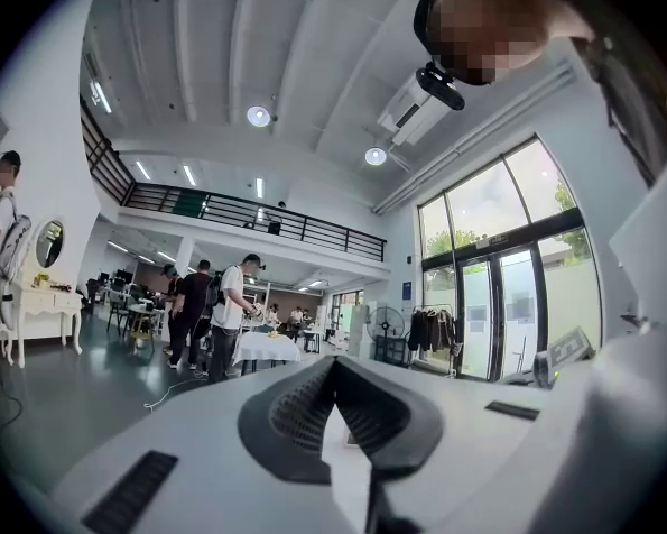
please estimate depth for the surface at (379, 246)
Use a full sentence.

From where the picture was taken, the surface at (379, 246) is about 544.6 cm away.

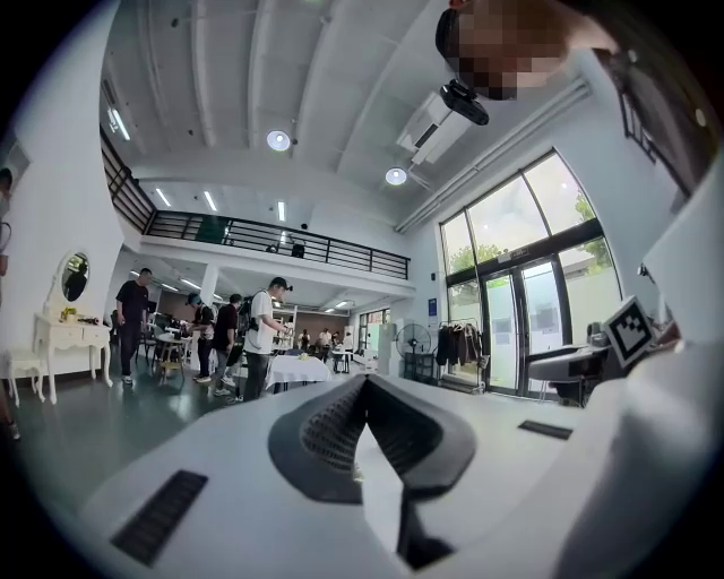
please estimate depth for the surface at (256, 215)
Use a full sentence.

From where the picture was taken, the surface at (256, 215) is about 638.9 cm away.

